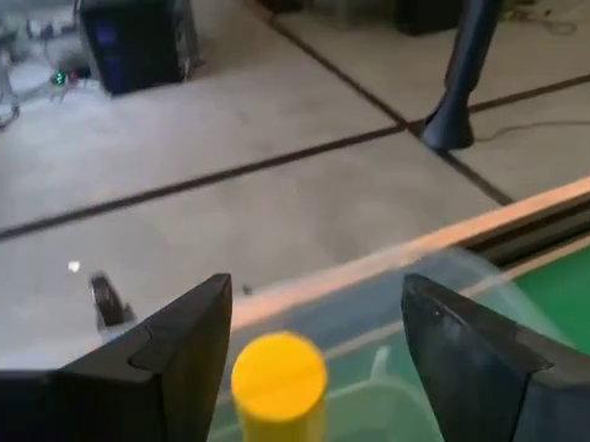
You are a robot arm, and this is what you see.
I'd like to know which is nearer the camera: the yellow cylinder at x=280, y=376 or the spot at x=38, y=400. the spot at x=38, y=400
Find the distance between the spot at x=55, y=242 and the camera. 1518 millimetres
Please tell me the depth of the spot at x=487, y=167 as seen from the camera. 1772 millimetres
What's the distance to the spot at x=107, y=47 from the camera position? 2165 millimetres
I need to know if the spot at x=561, y=281 is closer than 400 millimetres to the camera. Return a boolean. true
The spot at x=341, y=332 vs the spot at x=476, y=228, which is nearer the lens? the spot at x=341, y=332
